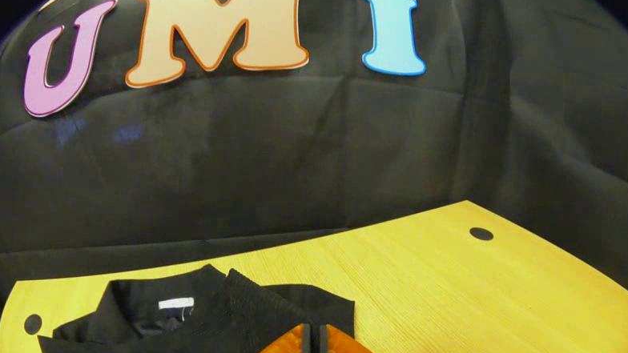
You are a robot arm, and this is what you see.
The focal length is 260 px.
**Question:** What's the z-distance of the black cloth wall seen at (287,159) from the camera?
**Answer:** About 433 mm.

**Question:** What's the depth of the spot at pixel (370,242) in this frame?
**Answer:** About 399 mm.

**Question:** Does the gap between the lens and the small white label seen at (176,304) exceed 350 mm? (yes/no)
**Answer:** No.

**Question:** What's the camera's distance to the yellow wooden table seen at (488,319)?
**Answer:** About 208 mm.

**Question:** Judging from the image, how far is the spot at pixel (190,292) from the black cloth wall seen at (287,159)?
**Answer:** About 283 mm.

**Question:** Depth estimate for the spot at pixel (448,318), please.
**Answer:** About 223 mm.

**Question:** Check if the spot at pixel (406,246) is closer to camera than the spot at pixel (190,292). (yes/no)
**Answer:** No.

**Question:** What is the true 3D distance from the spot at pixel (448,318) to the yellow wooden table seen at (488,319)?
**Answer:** About 60 mm.

